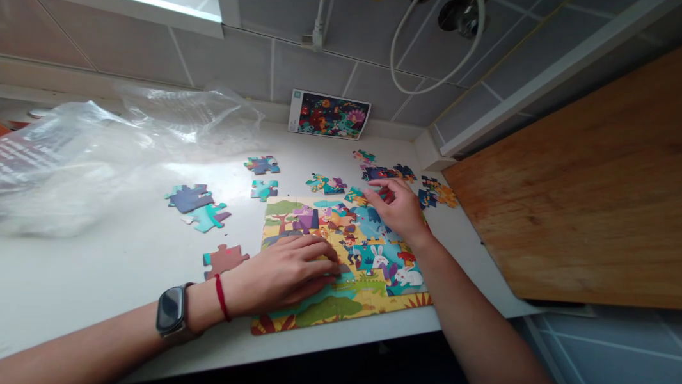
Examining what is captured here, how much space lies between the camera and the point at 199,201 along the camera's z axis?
0.321 metres

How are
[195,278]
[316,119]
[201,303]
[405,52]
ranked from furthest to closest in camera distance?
[316,119]
[405,52]
[195,278]
[201,303]

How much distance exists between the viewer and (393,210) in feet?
1.031

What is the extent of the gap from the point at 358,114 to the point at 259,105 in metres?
0.228

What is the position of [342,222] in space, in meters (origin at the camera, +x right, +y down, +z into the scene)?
(0.003, 0.069, 0.365)

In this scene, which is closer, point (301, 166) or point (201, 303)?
point (201, 303)

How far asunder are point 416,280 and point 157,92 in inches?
23.40

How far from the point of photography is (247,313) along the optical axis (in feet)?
0.751

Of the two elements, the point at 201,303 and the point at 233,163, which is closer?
the point at 201,303

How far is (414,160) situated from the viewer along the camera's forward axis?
537 millimetres

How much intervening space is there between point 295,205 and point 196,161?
211mm

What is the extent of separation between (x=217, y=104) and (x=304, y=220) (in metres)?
0.305

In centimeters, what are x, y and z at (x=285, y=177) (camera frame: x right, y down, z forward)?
(-10.9, -3.9, 39.3)

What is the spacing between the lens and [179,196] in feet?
1.045

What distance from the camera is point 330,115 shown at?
436mm

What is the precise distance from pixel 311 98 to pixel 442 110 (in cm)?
33.2

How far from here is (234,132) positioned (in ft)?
1.347

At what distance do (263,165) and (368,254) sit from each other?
287mm

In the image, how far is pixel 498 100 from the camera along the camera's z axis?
0.350 metres

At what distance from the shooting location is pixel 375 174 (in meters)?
0.441

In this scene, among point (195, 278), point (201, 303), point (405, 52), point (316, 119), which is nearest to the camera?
point (201, 303)

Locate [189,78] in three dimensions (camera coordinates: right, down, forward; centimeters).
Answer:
(-29.2, -28.8, 35.3)
